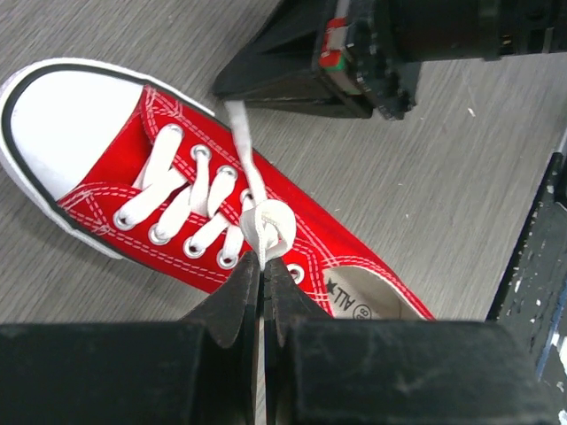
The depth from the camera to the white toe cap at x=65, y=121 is 16 centimetres.
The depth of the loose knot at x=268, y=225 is 13 centimetres.
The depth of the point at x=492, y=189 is 32 centimetres.
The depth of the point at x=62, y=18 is 20 centimetres.
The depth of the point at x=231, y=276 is 11 centimetres.
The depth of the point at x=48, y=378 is 3 centimetres.
